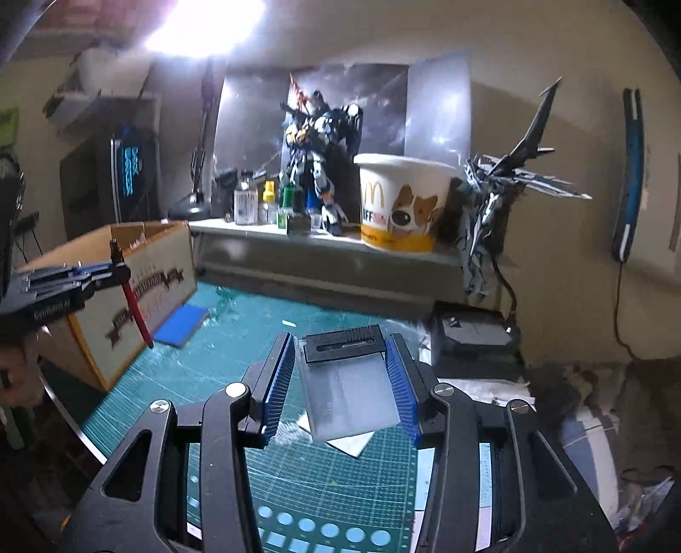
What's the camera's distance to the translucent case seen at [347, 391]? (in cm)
Close to 10.7 cm.
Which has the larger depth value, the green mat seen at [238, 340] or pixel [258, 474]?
Looks like the green mat seen at [238, 340].
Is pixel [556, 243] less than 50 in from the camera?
Yep
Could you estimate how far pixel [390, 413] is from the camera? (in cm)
10.2 cm, roughly.
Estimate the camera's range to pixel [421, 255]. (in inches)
Estimated at 16.1 in.
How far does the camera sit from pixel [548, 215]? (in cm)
The depth is 46.7 cm.
